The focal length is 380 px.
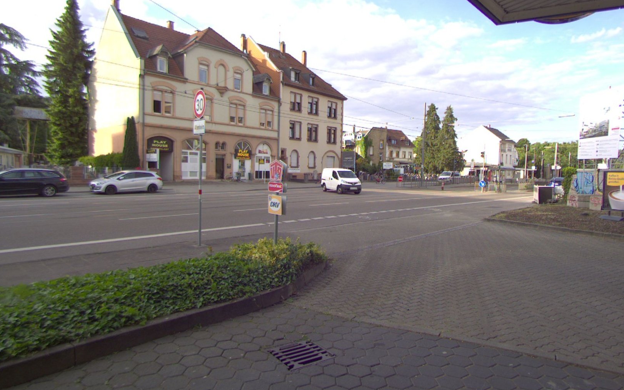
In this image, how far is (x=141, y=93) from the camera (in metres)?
33.0

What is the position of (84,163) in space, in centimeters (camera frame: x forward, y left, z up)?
(3372, 1979, 267)

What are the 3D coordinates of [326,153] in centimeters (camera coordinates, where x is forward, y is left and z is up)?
(5201, -209, 551)

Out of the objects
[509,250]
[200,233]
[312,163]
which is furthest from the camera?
[312,163]

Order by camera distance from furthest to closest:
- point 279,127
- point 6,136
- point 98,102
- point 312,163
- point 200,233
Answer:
1. point 6,136
2. point 312,163
3. point 279,127
4. point 98,102
5. point 200,233

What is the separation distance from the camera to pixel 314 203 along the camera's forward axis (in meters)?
18.4

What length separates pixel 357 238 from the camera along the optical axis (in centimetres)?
986

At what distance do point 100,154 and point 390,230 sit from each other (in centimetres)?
3209

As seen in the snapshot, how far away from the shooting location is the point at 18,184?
2073 centimetres

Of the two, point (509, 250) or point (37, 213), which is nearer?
point (509, 250)

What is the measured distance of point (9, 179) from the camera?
67.1ft

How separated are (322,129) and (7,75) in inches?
2199

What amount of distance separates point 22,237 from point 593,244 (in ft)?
43.0

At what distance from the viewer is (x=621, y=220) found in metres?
10.6

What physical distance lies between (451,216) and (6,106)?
73.8 meters

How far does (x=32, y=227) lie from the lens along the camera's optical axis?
10298 millimetres

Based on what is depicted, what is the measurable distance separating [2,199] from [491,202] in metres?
24.9

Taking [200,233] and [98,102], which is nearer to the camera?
[200,233]

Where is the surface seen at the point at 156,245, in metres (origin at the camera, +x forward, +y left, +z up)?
(8.26, 3.31, -1.03)

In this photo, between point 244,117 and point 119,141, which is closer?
point 119,141

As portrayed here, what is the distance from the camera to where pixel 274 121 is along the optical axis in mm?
44270

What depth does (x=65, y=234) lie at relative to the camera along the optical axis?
9.68m

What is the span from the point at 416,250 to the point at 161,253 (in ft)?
17.2
